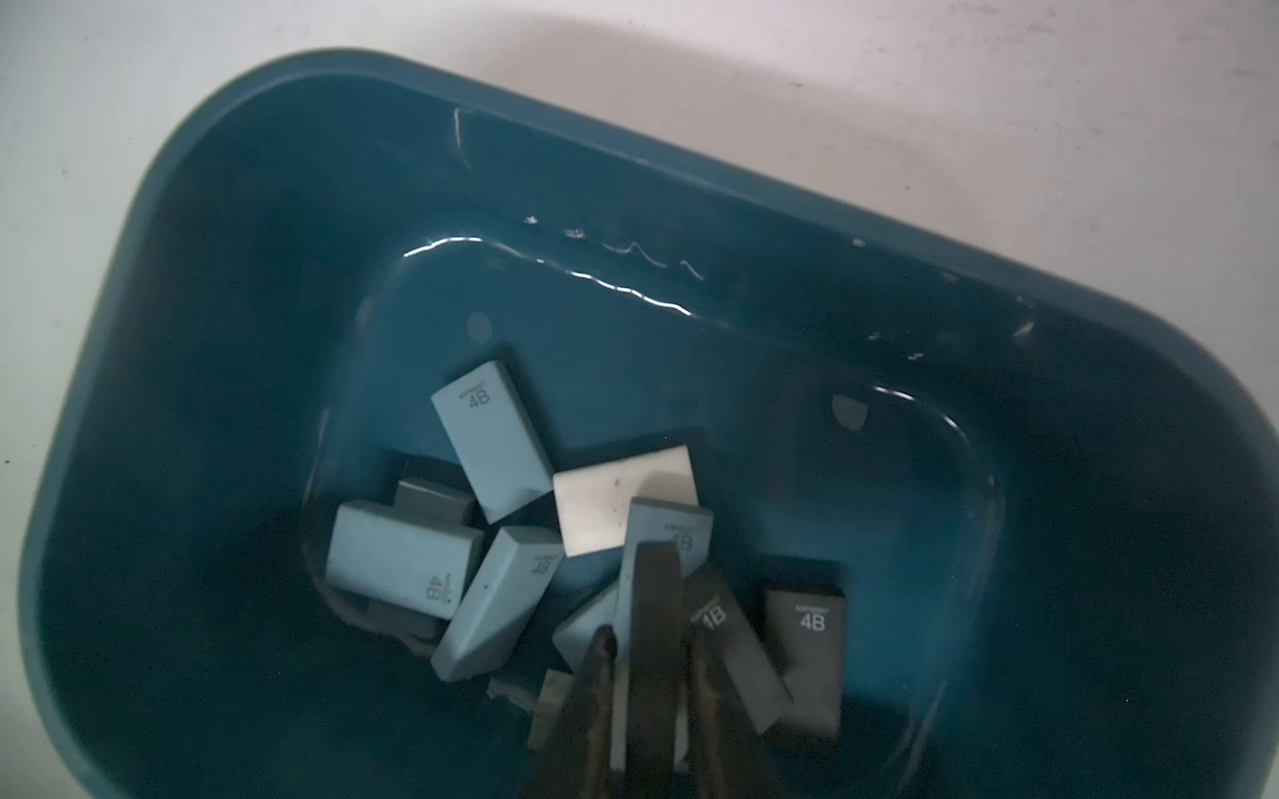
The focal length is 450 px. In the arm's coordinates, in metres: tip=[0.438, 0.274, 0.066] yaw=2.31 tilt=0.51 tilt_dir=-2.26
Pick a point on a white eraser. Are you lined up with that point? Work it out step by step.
White eraser: at (597, 489)
Going straight down, the gripper lands at: (646, 652)
Gap right in the image ≈ -0.019 m
Gap up in the image ≈ 0.025 m
Image right, in the arm's axes = (cos(yaw), sin(yaw)) = (cos(2.31), sin(2.31)) = (-0.674, 0.739)
Image up, in the arm's axes = (-sin(yaw), cos(yaw)) = (-0.739, -0.674)
Move = gap right × image right + gap up × image up = -0.019 × (-0.674, 0.739) + 0.025 × (-0.739, -0.674) = (-0.006, -0.031) m
Goal = tip + move = (0.438, 0.274) + (-0.006, -0.031) = (0.432, 0.243) m
Length of the move = √((-0.006)² + (-0.031)²) = 0.032 m
Lined up (within 0.02 m)? 0.032 ≥ 0.02, so no
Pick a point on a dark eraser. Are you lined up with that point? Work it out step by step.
Dark eraser: at (713, 608)
Going straight down, the gripper lands at: (646, 652)
Gap right in the image ≈ 0.016 m
Gap up in the image ≈ -0.001 m
Image right, in the arm's axes = (cos(yaw), sin(yaw)) = (cos(2.31), sin(2.31)) = (-0.674, 0.739)
Image up, in the arm's axes = (-sin(yaw), cos(yaw)) = (-0.739, -0.674)
Move = gap right × image right + gap up × image up = 0.016 × (-0.674, 0.739) + (-0.001) × (-0.739, -0.674) = (-0.010, 0.012) m
Goal = tip + move = (0.438, 0.274) + (-0.010, 0.012) = (0.428, 0.286) m
Length of the move = √((-0.010)² + 0.012²) = 0.016 m
Lined up (within 0.02 m)? 0.016 < 0.02, so yes
